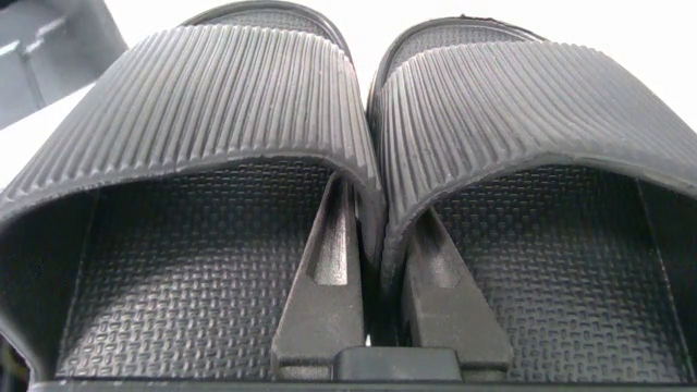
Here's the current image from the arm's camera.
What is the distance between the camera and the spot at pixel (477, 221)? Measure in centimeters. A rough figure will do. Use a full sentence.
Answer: The photo places the spot at pixel (477, 221) at a depth of 11 cm.
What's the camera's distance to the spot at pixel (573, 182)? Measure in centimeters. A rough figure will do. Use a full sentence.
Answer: The distance from the camera to the spot at pixel (573, 182) is 12 cm.
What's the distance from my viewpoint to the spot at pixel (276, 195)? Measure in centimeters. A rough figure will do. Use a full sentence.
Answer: The spot at pixel (276, 195) has a depth from the camera of 11 cm.
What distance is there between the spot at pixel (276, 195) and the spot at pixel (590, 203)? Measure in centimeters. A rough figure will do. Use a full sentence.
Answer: The vector from the spot at pixel (276, 195) to the spot at pixel (590, 203) has a length of 10 cm.
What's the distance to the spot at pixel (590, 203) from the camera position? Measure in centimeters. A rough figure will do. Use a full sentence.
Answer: The distance between the camera and the spot at pixel (590, 203) comes out to 12 cm.
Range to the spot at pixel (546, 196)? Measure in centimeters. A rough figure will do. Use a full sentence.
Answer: The spot at pixel (546, 196) lies at roughly 12 cm from the camera.
